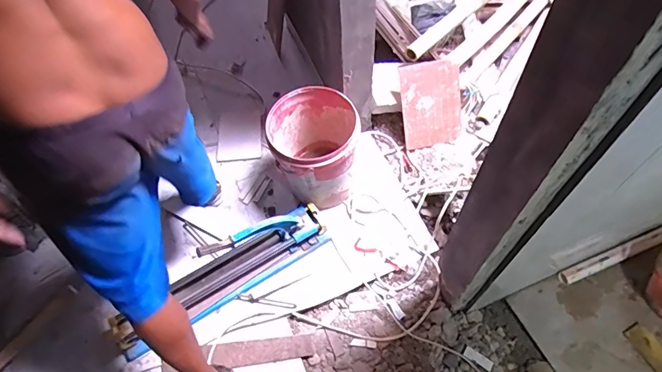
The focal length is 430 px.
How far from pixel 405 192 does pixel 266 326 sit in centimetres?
72.5

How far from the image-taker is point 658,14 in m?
0.42

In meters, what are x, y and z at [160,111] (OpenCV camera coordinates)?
(-0.351, -0.154, 0.883)

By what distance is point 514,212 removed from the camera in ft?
2.58

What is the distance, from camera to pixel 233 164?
6.037 ft

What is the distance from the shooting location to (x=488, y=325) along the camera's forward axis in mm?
1490

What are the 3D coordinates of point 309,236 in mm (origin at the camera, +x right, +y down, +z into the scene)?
(-78, 183, 1554)

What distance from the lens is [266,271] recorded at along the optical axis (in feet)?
5.07

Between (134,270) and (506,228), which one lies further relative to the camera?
(134,270)

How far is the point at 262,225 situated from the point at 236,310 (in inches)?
13.15

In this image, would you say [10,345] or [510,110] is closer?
[510,110]

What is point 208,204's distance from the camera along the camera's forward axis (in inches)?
67.57

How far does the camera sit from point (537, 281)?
5.021 feet

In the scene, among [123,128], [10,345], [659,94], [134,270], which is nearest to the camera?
[659,94]

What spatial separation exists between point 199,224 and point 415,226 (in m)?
0.87

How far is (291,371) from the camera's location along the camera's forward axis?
138.2 centimetres

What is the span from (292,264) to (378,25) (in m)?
1.08

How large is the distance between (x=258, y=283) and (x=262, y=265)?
6.6cm

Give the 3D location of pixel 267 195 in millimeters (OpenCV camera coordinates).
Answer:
(-258, 39, 1737)

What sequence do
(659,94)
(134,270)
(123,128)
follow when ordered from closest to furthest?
(659,94)
(123,128)
(134,270)

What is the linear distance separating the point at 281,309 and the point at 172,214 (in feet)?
2.01

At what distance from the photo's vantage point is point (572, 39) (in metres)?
0.54

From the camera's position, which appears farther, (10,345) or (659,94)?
(10,345)
